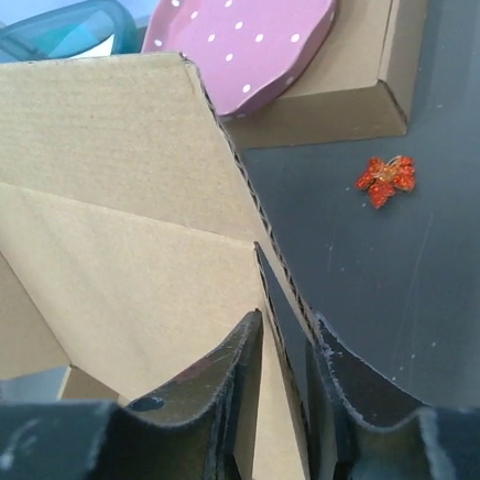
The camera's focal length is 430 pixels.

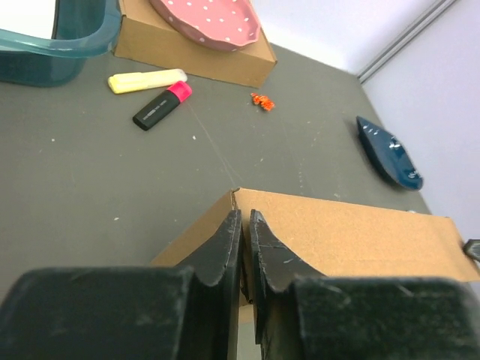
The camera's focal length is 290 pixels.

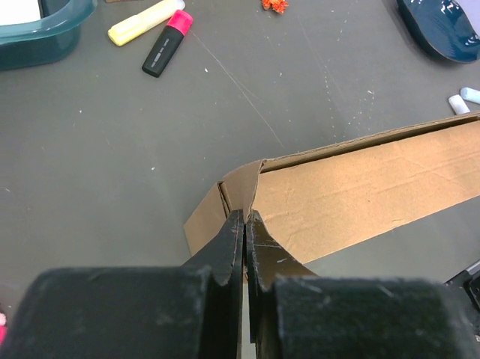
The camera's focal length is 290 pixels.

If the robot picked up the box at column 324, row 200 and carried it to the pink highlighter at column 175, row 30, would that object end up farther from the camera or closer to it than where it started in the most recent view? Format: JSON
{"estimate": "farther"}

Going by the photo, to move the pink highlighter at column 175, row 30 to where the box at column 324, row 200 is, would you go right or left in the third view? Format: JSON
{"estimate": "right"}

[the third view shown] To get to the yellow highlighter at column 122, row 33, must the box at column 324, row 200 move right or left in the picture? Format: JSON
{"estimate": "left"}

